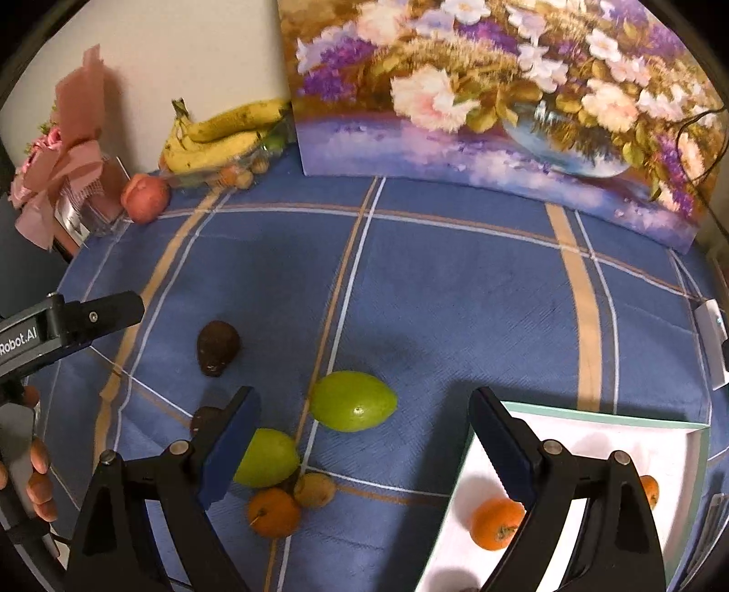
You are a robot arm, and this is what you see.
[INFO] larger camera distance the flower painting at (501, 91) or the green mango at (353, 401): the flower painting
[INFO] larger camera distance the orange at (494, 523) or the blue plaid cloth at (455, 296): the blue plaid cloth
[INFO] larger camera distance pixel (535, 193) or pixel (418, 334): pixel (535, 193)
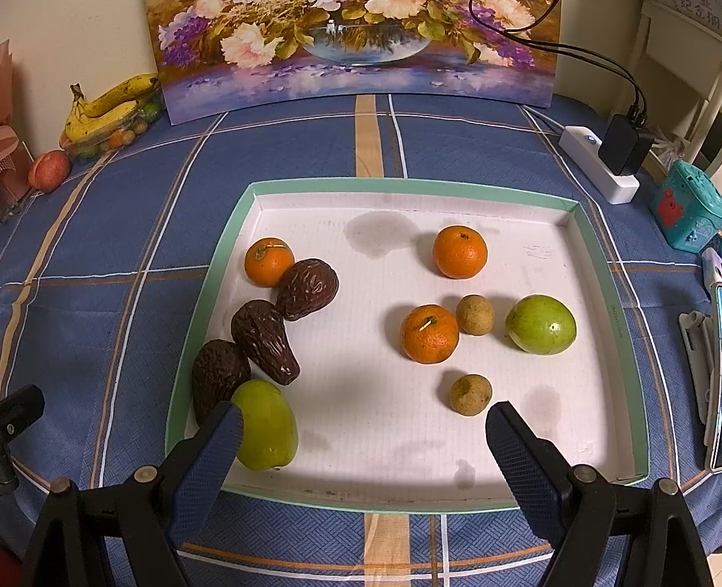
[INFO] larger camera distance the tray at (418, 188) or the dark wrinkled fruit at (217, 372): the tray
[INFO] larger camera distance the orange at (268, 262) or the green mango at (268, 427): the orange
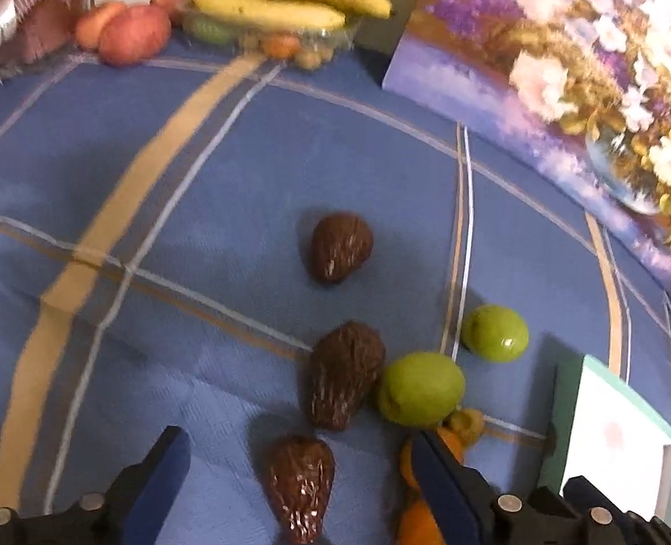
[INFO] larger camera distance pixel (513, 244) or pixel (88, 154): pixel (513, 244)
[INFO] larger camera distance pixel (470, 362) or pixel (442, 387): pixel (470, 362)
